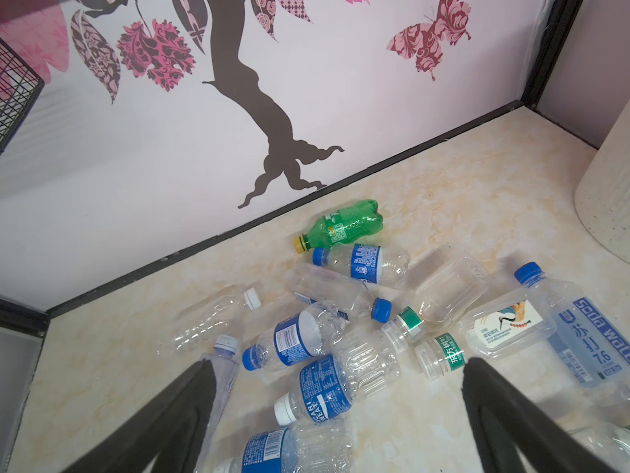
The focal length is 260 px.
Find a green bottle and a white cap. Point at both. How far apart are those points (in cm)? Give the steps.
Green bottle: at (353, 222), depth ≈ 45.4 cm
White cap: at (282, 408), depth ≈ 32.6 cm
Gap in the image plane ≈ 23.6 cm
Depth gap = 45.4 - 32.6 = 12.8 cm
Distance = √(gap in the image plane² + depth gap²) = √(23.6² + 12.8²) = 26.8 cm
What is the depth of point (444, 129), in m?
0.649
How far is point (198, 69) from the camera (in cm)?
38.7
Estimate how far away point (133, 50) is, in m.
0.346
